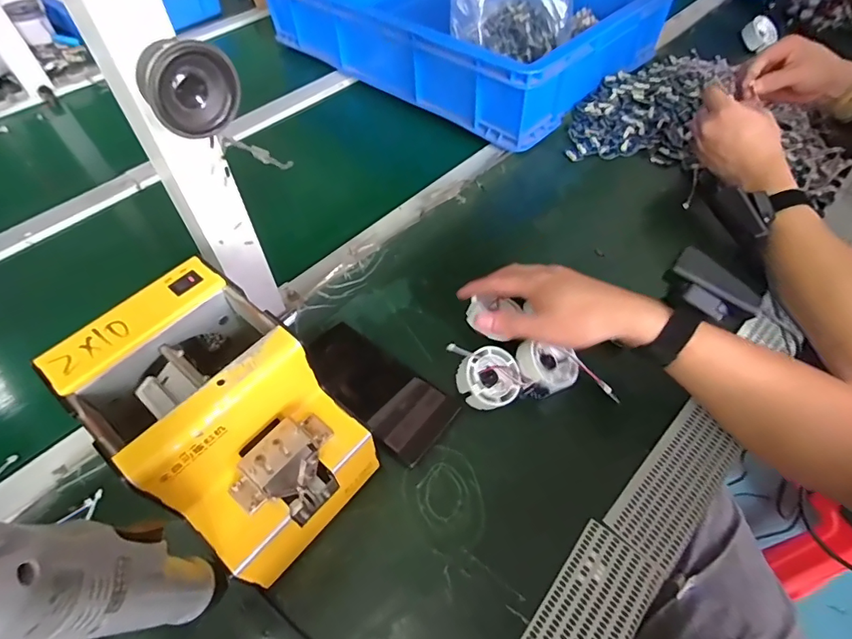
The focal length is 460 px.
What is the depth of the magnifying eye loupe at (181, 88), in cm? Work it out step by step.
Opposite edges: (137, 86), (241, 87)
True size ≈ 6.3 cm
Apparent size = √((241 - 137)² + (87 - 86)²) = 104 px
Depth = focal length · true size / apparent size = 460 · 6.3 / 104 = 27.9 cm
